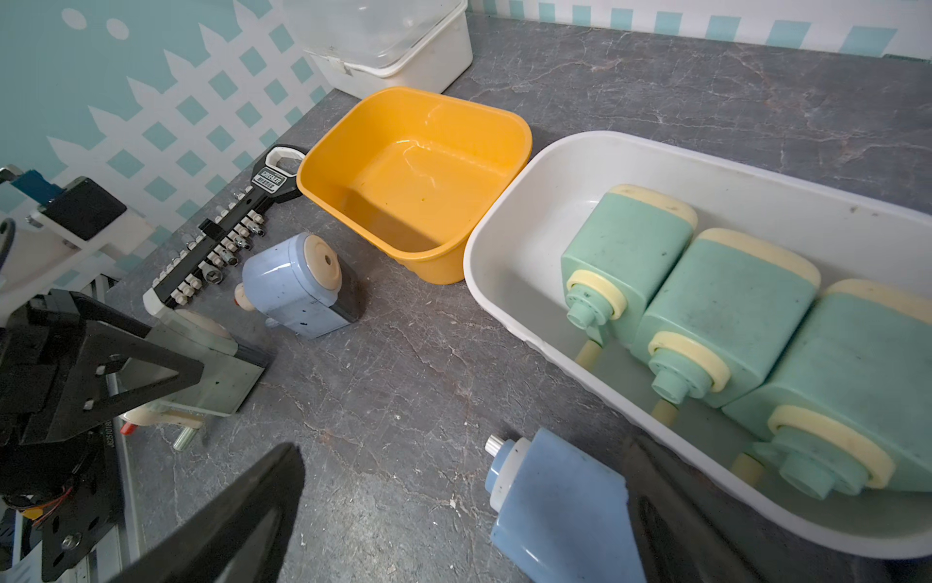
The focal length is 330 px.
| up-down alignment to the blue sharpener at (x=559, y=508), tool frame | 0.056 meters down |
| fingertips to the white bin at (x=503, y=282) along approach axis | 0.198 meters |
| the white bin at (x=503, y=282) lateral displacement relative to the gripper | 0.038 meters to the right |
| remaining TCP advance to the blue sharpener at (x=559, y=508) | 0.023 meters |
| left/right shift for the blue sharpener at (x=559, y=508) | 0.043 meters to the right |
